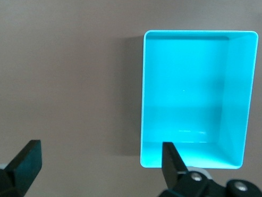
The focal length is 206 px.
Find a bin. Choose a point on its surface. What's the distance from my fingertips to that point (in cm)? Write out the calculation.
Where the fingertips would meet: pixel (103, 145), depth ≈ 16.4 cm
Bin: pixel (241, 100), depth ≈ 49.1 cm
Forward = object depth − fingertip depth = 49.1 − 16.4 = 32.7 cm
Right of the fingertips ≈ 31.0 cm
Down from the fingertips ≈ 1.4 cm
Distance = √(forward² + right² + down²) = √(32.7² + 31.0² + 1.4²) = 45.1 cm
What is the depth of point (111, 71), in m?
0.551
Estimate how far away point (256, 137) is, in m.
0.574
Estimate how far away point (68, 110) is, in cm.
57.3
